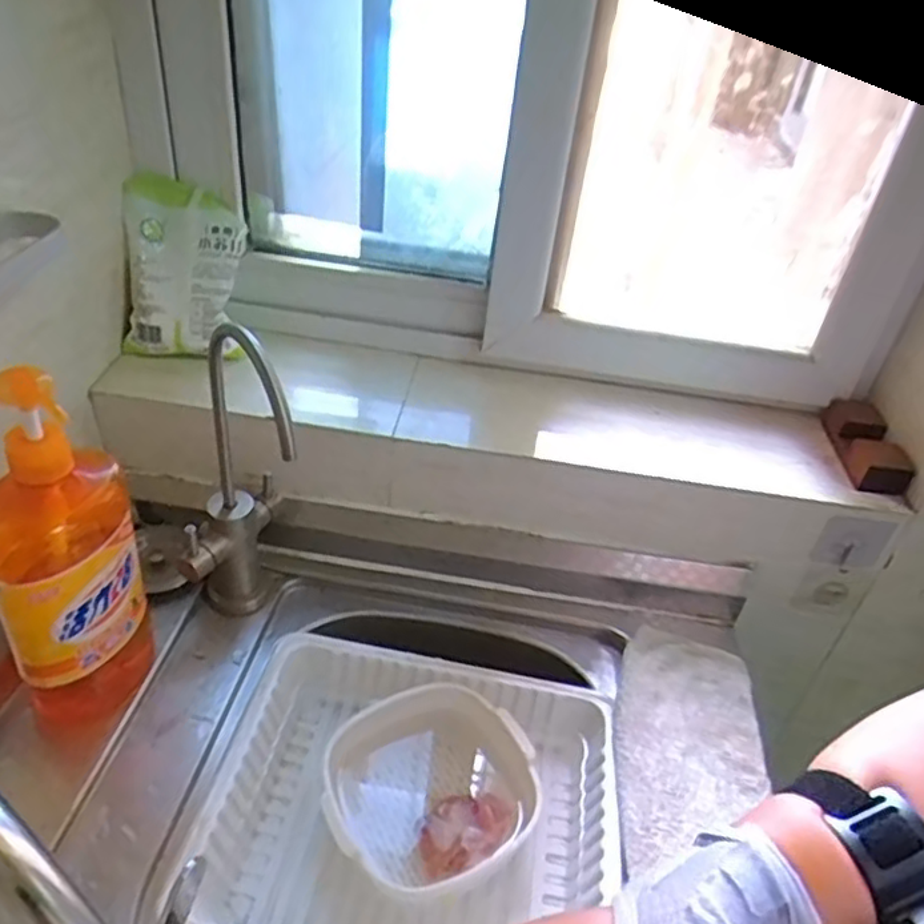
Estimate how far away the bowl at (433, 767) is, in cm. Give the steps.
Edges: (322, 792), (540, 792)
Actual span: about 17.5 cm
Span in the image = 540 - 322 = 218 px
Focal length: about 750 px
Depth = focal length * actual span / span in the image = 750 * 17.5 / 218 = 60.2 cm
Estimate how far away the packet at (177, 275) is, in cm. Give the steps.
Edges: (169, 176), (169, 356)
Actual span: about 16.3 cm
Span in the image = 356 - 176 = 180 px
Depth = focal length * actual span / span in the image = 750 * 16.3 / 180 = 67.9 cm
